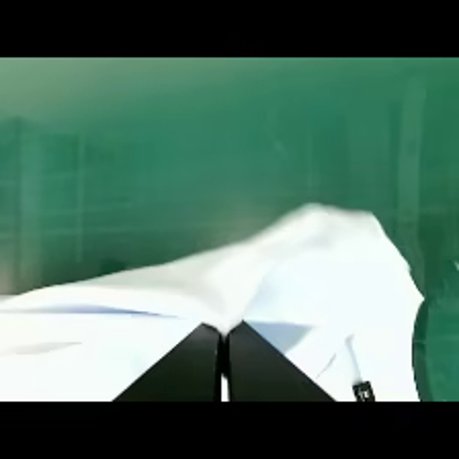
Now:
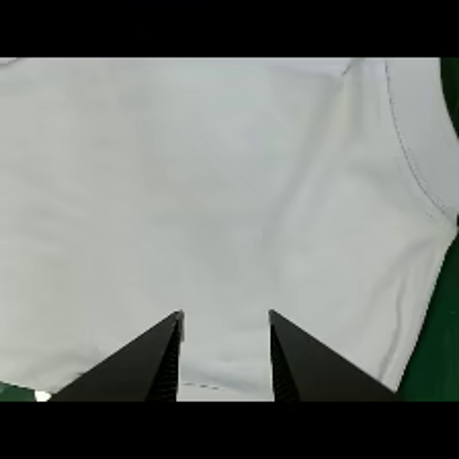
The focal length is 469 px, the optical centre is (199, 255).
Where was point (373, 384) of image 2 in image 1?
on the gripper
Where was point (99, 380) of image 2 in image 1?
on the gripper
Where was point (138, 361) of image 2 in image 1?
on the gripper
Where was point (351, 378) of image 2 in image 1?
on the gripper
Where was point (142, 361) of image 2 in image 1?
on the gripper
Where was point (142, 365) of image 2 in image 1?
on the gripper
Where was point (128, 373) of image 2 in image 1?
on the gripper
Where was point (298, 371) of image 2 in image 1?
on the gripper
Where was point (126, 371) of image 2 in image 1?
on the gripper
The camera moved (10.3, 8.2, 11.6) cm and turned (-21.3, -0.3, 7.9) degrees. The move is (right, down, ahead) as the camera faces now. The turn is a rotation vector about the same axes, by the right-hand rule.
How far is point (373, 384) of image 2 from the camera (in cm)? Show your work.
In image 1: it moves with the camera, so can't triangulate
Depth: about 11.5 cm
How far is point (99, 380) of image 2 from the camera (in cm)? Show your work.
In image 1: it moves with the camera, so can't triangulate
Depth: about 11.2 cm
